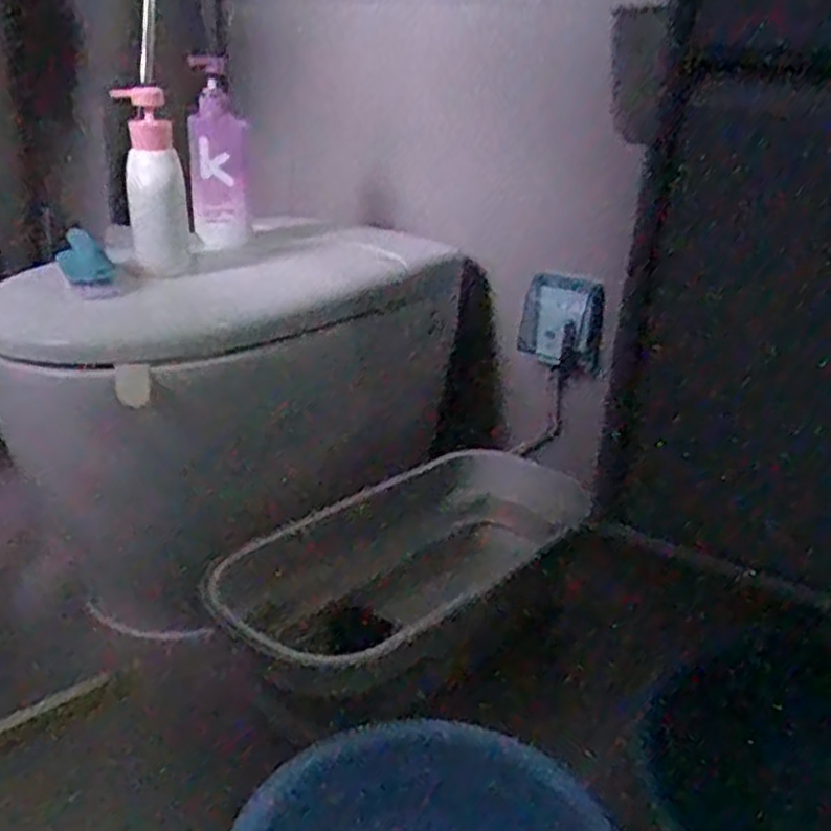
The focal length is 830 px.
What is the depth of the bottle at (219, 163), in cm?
113.0
